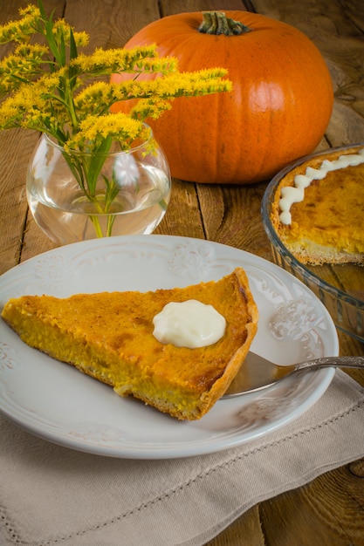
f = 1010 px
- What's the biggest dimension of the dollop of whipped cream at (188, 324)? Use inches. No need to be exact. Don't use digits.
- two inches
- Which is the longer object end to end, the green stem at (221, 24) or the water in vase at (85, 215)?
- the water in vase
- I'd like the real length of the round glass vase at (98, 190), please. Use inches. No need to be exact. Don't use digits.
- five inches
